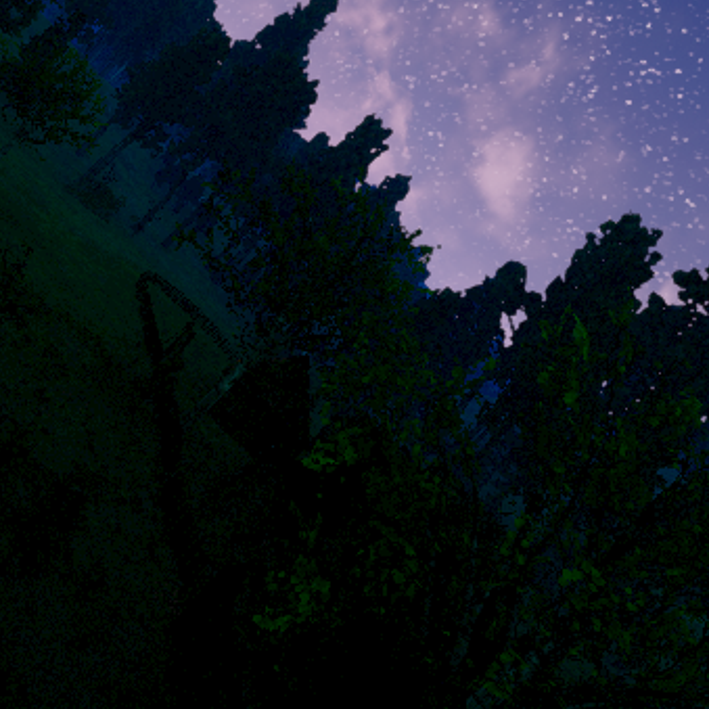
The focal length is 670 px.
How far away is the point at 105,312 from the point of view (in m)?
43.7

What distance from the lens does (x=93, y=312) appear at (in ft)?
135

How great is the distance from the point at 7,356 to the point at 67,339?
5.77 metres

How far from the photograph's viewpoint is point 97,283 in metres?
48.9

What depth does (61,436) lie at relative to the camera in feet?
87.8

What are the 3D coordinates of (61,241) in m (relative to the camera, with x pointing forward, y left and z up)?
(52.93, 24.33, 9.42)

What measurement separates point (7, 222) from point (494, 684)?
4111 cm

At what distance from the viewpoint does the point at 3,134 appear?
73.0m

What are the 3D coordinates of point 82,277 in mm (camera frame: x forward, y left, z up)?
(46362, 19600, 5633)

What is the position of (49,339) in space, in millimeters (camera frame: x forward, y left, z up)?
(31550, 14865, 764)

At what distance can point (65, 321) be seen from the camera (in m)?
35.3

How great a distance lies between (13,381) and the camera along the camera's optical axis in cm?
2693

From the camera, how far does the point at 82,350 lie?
33935 millimetres

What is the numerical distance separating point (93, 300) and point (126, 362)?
309 inches

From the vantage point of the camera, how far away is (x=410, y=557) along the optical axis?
9395 millimetres
